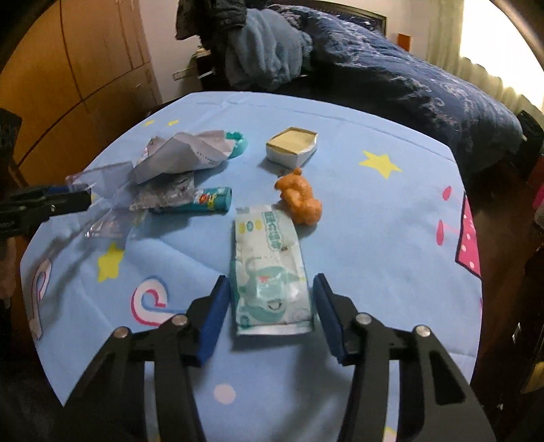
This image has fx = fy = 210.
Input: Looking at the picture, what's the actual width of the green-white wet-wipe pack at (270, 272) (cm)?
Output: The green-white wet-wipe pack at (270, 272): about 4.2 centimetres.
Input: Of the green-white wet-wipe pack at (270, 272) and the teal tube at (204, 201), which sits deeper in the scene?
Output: Probably the teal tube.
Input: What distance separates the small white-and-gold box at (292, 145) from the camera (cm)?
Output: The camera is 19.3 centimetres from the small white-and-gold box at (292, 145).
